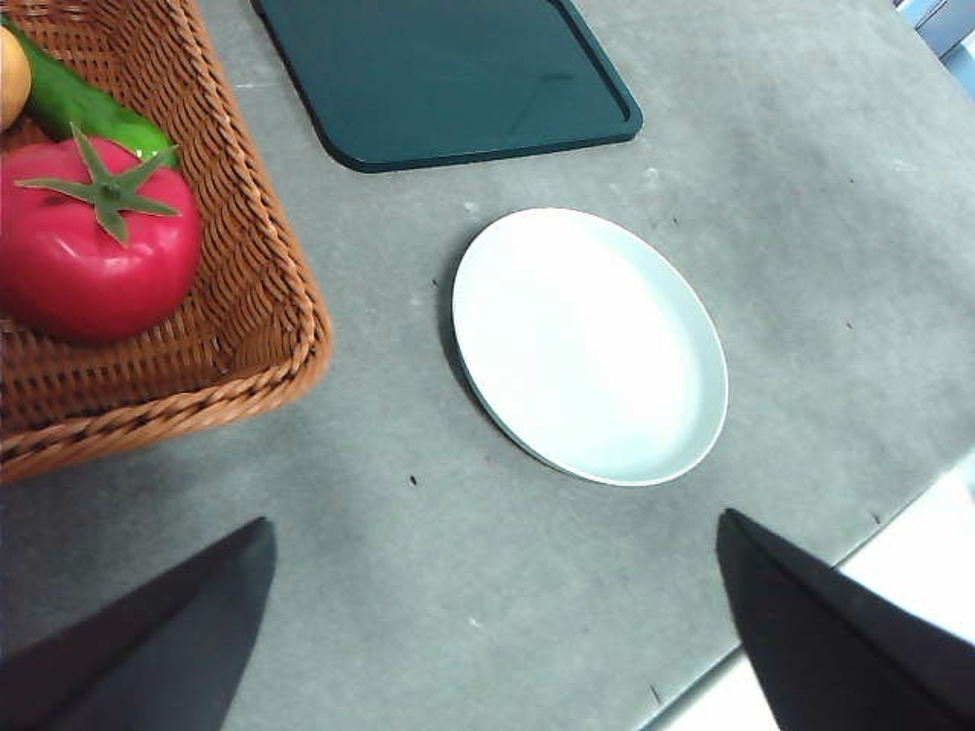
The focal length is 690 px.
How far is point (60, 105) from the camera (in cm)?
32.0
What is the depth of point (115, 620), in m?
0.087
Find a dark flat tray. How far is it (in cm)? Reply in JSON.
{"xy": [444, 78], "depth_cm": 48.4}
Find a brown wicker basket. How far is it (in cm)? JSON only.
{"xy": [267, 326], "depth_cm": 30.1}
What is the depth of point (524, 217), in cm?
43.7
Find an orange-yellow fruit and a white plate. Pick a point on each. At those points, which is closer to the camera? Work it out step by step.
Orange-yellow fruit: at (12, 78), depth: about 29.7 cm
White plate: at (593, 343), depth: about 43.0 cm
Comparison: 29.7 < 43.0
Closer to the camera: orange-yellow fruit
